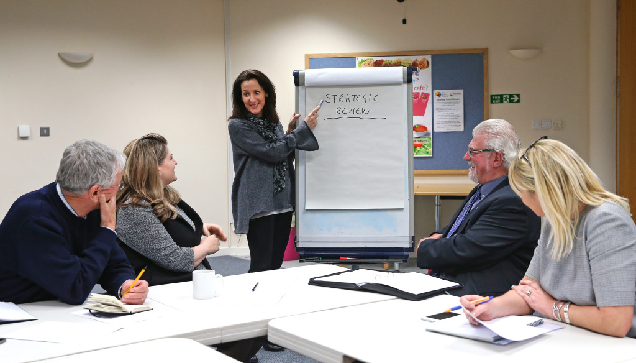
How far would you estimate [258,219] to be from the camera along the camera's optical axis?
2916mm

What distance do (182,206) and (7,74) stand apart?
365cm

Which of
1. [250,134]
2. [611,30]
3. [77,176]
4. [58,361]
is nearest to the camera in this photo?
[58,361]

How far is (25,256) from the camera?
1.62 m

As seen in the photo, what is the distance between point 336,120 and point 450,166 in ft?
9.10

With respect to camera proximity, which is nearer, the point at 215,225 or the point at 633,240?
the point at 633,240

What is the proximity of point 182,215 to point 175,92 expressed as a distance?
342 centimetres

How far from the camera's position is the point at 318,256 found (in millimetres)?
2873

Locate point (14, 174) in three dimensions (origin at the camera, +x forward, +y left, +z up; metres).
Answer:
(5.14, 2.92, 0.07)

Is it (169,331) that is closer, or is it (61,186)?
(169,331)

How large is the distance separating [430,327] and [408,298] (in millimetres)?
334

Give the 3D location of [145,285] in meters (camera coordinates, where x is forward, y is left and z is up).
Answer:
(1.67, 0.54, -0.33)

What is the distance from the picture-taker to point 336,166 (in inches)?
113

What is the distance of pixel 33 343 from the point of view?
51.1 inches

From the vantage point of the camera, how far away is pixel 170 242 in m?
2.26

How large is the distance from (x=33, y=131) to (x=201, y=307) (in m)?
4.38

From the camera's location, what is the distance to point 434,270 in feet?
7.57

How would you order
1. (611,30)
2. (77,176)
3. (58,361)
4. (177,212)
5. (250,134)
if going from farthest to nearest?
(611,30), (250,134), (177,212), (77,176), (58,361)

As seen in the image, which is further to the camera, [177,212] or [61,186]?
[177,212]

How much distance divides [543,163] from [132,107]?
15.8 feet

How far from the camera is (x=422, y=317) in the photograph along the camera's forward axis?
1449 millimetres

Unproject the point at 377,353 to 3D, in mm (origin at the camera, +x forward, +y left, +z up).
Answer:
(1189, -132, -384)

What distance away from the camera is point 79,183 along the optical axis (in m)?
1.70
